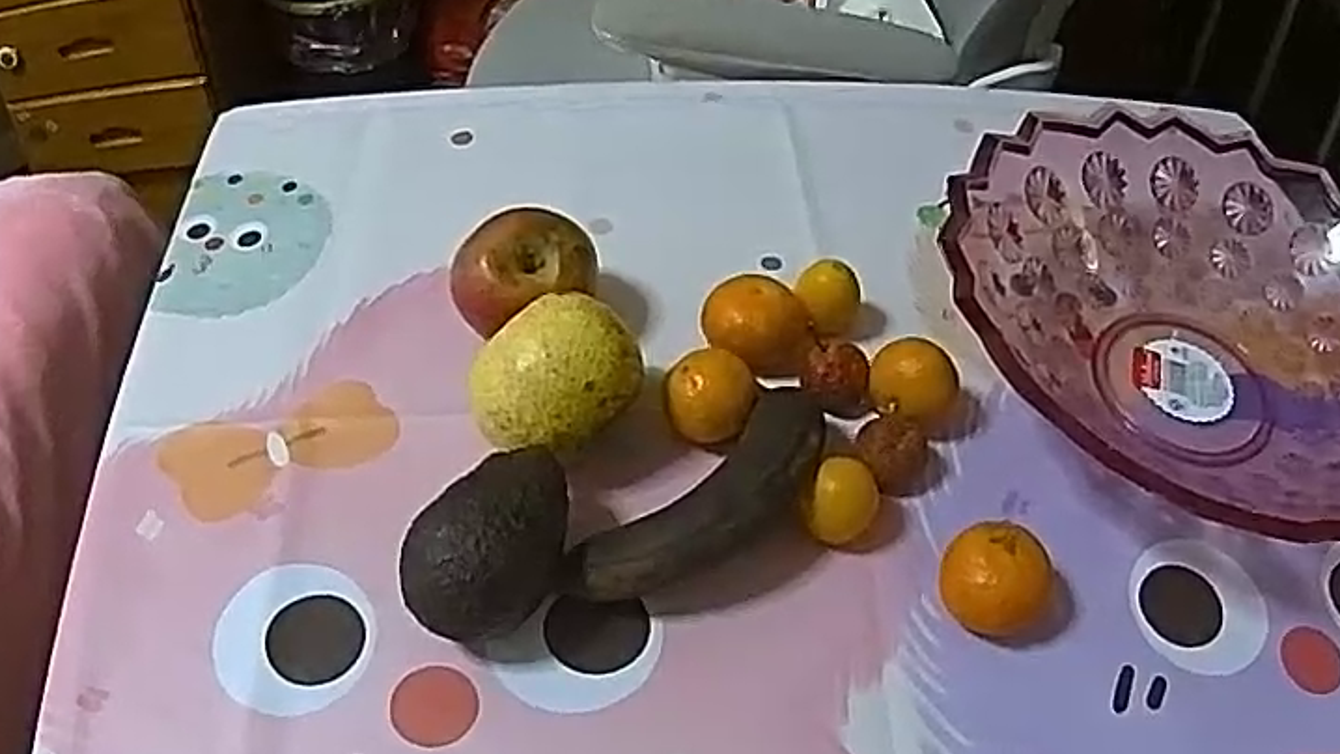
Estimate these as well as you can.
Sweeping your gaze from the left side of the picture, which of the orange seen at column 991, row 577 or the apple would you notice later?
The orange.
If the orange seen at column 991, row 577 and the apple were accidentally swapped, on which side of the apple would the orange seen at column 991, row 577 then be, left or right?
Left.
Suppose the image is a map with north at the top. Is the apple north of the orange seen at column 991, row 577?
Yes.
